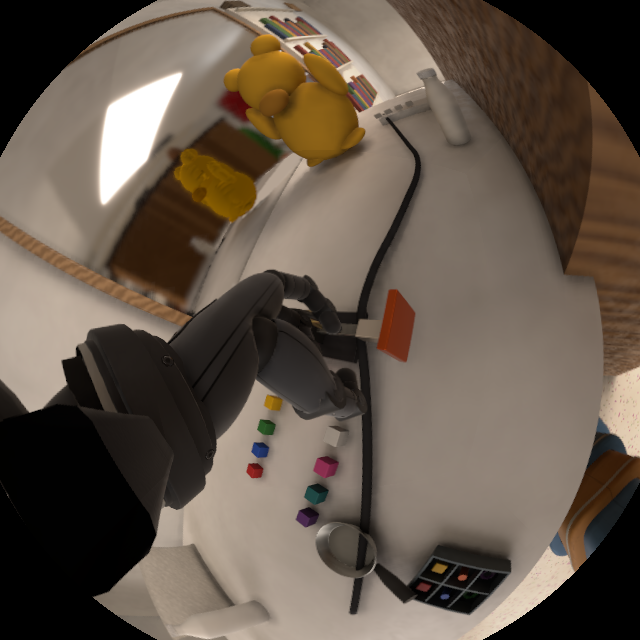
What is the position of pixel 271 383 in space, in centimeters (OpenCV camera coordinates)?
(-2.1, 2.7, 8.9)

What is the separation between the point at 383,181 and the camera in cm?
49.1

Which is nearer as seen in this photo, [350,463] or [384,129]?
[350,463]

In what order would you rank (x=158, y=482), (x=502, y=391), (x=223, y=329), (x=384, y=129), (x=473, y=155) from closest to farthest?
(x=158, y=482), (x=223, y=329), (x=502, y=391), (x=473, y=155), (x=384, y=129)

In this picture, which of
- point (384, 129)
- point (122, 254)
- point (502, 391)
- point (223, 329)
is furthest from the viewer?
point (384, 129)

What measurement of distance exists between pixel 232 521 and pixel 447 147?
1208mm

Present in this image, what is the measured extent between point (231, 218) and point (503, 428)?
1.078 meters

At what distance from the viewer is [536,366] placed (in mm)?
170

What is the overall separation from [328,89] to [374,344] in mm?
828

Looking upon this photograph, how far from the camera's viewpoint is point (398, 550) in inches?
6.78

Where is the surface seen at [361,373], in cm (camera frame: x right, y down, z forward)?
(6.3, 8.1, 31.6)

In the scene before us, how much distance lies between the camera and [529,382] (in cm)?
17.1

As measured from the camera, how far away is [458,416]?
0.731 feet

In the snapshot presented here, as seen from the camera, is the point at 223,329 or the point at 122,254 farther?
the point at 122,254

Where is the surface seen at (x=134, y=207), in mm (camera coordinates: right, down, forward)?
(-700, -425, 522)

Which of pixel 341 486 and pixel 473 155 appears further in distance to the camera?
pixel 473 155

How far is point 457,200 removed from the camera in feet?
1.061

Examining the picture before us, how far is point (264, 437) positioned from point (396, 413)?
1.046 feet

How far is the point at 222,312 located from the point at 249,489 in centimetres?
56.0

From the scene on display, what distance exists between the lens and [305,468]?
1.118 ft

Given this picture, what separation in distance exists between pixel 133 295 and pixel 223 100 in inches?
44.36

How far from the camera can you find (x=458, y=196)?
0.324 meters

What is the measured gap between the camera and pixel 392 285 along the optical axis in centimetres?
36.9
